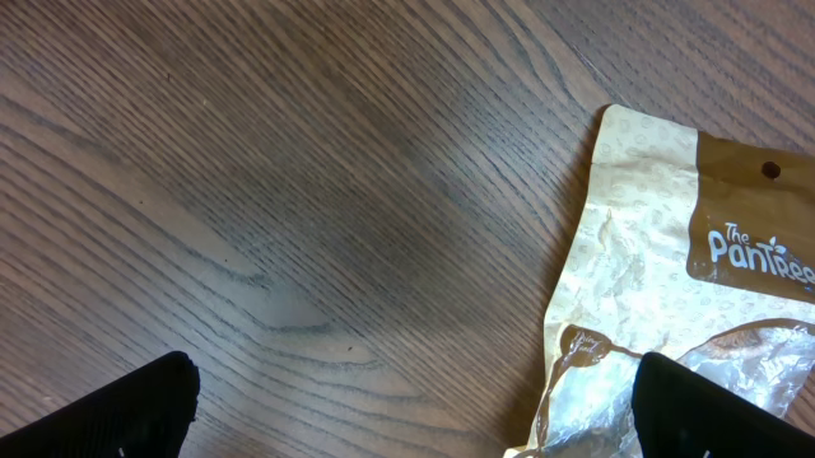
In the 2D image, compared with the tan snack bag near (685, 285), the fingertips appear lower.
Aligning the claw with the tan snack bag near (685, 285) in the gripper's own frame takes 13 cm to the right and 4 cm down.
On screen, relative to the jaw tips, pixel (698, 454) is lower.
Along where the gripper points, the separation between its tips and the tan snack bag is 10 cm.
